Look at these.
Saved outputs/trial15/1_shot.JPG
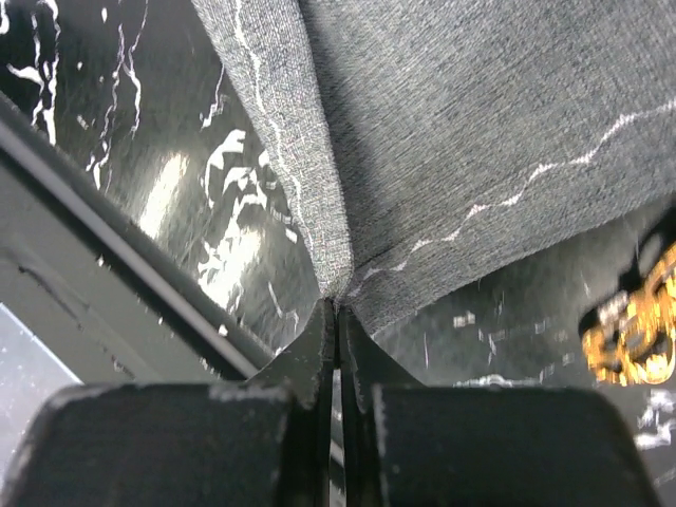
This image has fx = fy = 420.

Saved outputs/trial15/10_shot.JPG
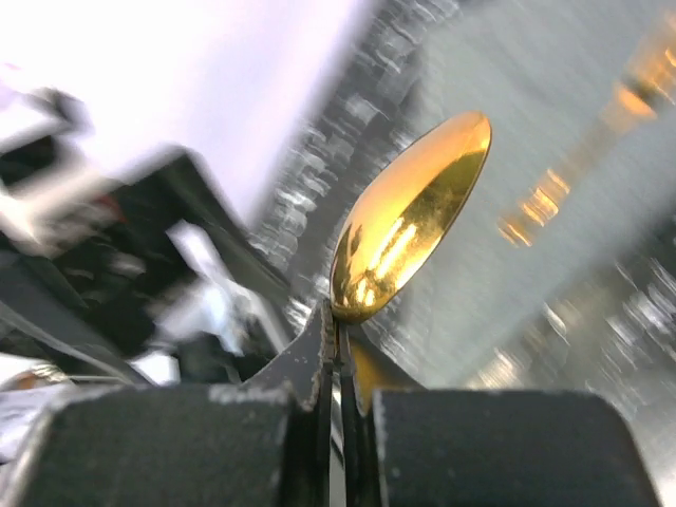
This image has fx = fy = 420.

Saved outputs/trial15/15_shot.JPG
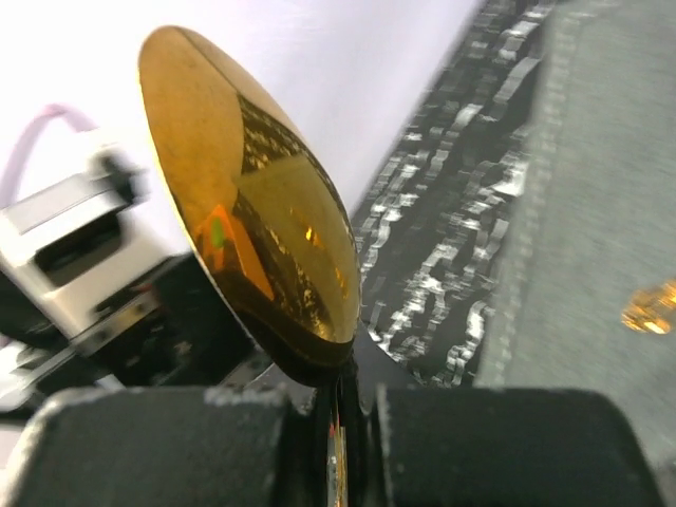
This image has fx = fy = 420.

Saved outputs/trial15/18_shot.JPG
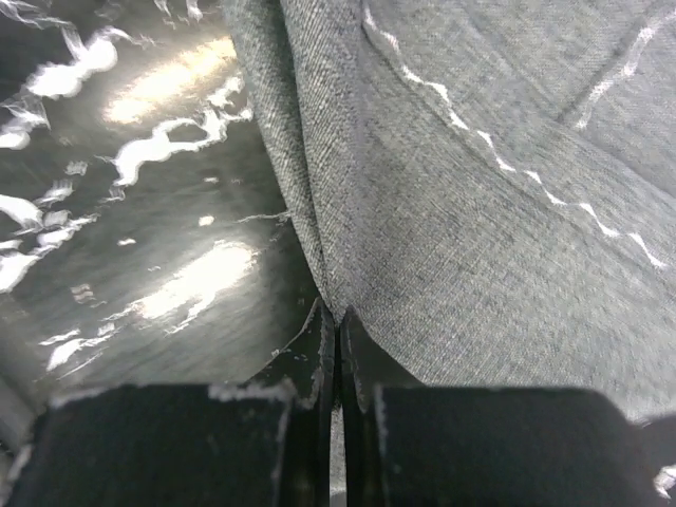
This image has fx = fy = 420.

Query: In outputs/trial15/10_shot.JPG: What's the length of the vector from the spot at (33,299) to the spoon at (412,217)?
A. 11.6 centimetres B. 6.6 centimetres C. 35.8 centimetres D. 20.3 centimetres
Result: D. 20.3 centimetres
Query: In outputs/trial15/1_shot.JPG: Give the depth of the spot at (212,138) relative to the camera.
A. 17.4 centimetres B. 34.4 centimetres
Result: A. 17.4 centimetres
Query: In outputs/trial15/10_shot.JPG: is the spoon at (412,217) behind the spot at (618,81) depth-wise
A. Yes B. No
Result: B. No
